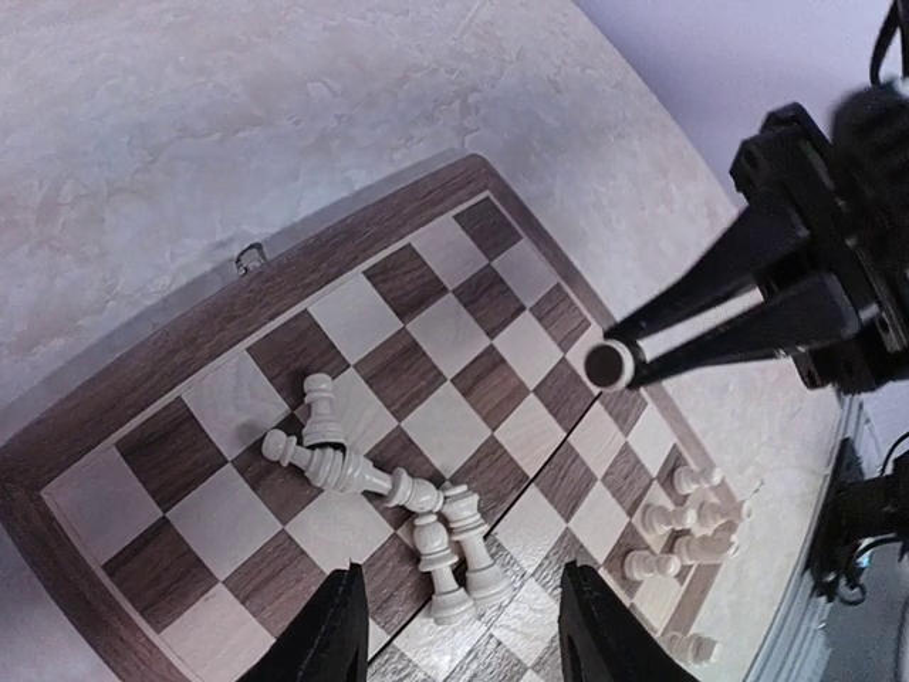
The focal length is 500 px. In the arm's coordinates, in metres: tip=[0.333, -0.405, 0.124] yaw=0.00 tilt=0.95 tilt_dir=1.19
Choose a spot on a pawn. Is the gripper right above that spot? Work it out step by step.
Pawn: at (452, 604)
Spot straight below the gripper: (336, 565)
Offset right in the image ≈ 0.034 m
Offset up in the image ≈ -0.013 m
Image right, in the arm's axes = (cos(yaw), sin(yaw)) = (cos(0.00), sin(0.00)) = (1.000, 0.000)
Image up, in the arm's axes = (-sin(yaw), cos(yaw)) = (0.000, 1.000)
Move = offset right × image right + offset up × image up = 0.034 × (1.000, 0.000) + (-0.013) × (0.000, 1.000) = (0.034, -0.013) m
New position = tip + move = (0.333, -0.405) + (0.034, -0.013) = (0.367, -0.418) m
Length of the move = √(0.034² + (-0.013)²) = 0.036 m
Lined up (within 0.02 m)? 0.036 ≥ 0.02, so no
